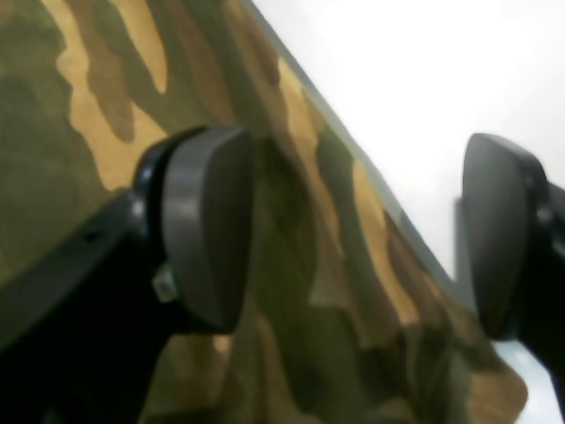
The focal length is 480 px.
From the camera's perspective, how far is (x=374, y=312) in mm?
111

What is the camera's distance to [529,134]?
0.112 metres

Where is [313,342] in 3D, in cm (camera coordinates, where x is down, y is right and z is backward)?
(3.2, 0.8, -11.8)

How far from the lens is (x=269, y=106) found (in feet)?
0.392

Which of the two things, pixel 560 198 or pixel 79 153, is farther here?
pixel 79 153

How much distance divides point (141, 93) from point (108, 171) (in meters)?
0.023

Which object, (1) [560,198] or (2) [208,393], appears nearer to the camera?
(1) [560,198]

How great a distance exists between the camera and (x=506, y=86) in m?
0.113

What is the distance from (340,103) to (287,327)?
61 mm

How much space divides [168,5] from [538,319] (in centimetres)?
11.4

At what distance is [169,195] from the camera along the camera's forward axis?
0.281 feet

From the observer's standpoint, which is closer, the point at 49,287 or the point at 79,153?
the point at 49,287

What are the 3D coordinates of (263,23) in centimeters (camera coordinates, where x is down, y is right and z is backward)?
(-5.1, -0.5, -13.1)

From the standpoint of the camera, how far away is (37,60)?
0.139m

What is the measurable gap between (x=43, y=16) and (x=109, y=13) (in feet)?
0.065

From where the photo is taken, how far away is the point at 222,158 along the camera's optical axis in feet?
0.311

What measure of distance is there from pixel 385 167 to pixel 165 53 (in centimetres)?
6.4

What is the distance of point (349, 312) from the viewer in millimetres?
114

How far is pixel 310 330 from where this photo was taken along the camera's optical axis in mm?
118

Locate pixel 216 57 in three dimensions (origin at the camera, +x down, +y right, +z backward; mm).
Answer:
(-39, -16, -122)
